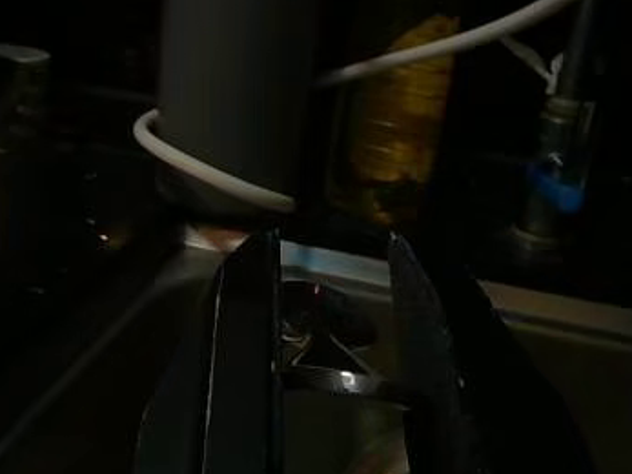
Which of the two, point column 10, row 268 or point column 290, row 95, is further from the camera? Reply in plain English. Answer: Ranking point column 10, row 268 and point column 290, row 95 by depth, the farther comes out as point column 290, row 95.
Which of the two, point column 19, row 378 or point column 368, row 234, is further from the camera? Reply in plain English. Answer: Ranking point column 19, row 378 and point column 368, row 234 by depth, the farther comes out as point column 368, row 234.
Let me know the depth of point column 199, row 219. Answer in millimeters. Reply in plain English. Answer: Relative to the camera, point column 199, row 219 sits at a depth of 525 mm.
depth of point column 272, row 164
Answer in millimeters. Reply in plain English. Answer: Point column 272, row 164 is at a depth of 516 mm.
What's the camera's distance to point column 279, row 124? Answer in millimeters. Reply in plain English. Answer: The distance from the camera to point column 279, row 124 is 508 mm.
